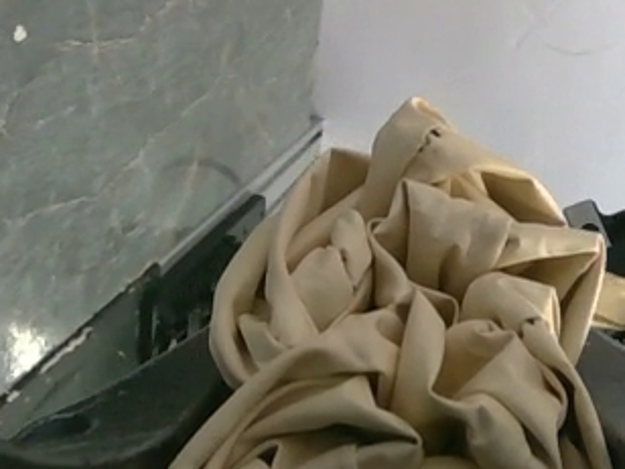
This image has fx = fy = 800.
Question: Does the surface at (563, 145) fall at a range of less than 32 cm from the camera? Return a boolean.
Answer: False

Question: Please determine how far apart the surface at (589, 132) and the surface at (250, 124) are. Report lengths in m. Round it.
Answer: 0.35 m

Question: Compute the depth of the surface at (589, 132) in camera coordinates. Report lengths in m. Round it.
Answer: 0.75 m

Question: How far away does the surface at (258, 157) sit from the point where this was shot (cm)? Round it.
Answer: 64 cm

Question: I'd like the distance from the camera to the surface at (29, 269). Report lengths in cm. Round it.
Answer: 35 cm

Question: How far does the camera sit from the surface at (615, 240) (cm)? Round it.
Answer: 22 cm

